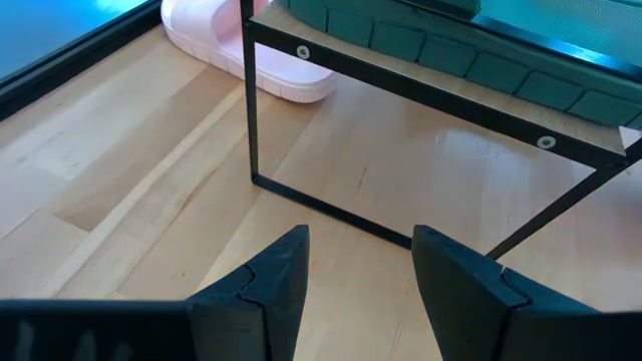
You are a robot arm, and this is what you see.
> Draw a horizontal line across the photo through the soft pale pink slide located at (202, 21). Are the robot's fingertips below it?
Yes.
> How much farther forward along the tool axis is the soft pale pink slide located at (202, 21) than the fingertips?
0.298 m.
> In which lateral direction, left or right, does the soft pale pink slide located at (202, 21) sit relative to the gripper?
Left.
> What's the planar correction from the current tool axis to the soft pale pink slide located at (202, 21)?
0.145 m to the left, 0.102 m up.
